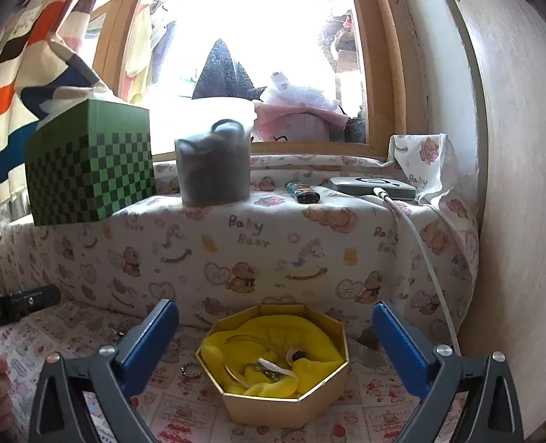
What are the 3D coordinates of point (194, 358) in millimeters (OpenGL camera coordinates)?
(-80, -137, -190)

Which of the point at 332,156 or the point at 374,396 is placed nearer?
the point at 374,396

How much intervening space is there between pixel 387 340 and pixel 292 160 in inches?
9.76

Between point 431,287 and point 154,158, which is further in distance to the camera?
point 154,158

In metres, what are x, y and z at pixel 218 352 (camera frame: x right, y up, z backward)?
(-0.040, -0.093, -0.142)

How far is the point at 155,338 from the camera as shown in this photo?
7.6 cm

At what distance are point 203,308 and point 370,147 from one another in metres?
0.326

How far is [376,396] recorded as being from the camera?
142 mm

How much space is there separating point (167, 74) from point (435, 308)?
2.889 feet

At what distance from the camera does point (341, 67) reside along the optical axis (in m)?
1.106

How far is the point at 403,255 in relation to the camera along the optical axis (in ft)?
0.598

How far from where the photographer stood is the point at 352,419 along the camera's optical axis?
0.398ft

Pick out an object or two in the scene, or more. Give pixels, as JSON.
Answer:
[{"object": "gold box", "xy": [278, 360]}, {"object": "ring", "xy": [190, 370]}]

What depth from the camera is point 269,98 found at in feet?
1.178

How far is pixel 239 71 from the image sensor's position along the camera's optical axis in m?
0.604

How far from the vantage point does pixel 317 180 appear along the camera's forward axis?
0.285 meters

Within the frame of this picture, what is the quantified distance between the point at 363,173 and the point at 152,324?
28.5 centimetres

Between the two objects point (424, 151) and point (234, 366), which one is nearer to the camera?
point (234, 366)
